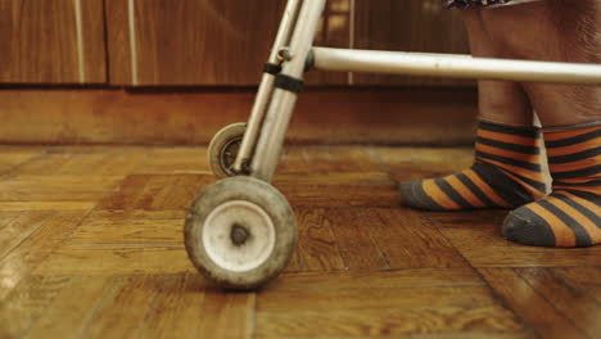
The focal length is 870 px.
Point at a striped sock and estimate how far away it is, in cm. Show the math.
Pixel: (487, 173)
Edge pixels: (406, 204), (540, 152)
Size in pixels = sqrt((540 - 406)^2 + (204 - 152)^2) = 144 px
Actual size: about 21.0 cm
Distance = focal length * actual size / size in pixels = 870 * 21.0 / 144 = 126.9 cm
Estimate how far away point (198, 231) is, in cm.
92.5
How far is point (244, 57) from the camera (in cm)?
170.1
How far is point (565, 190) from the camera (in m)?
1.155
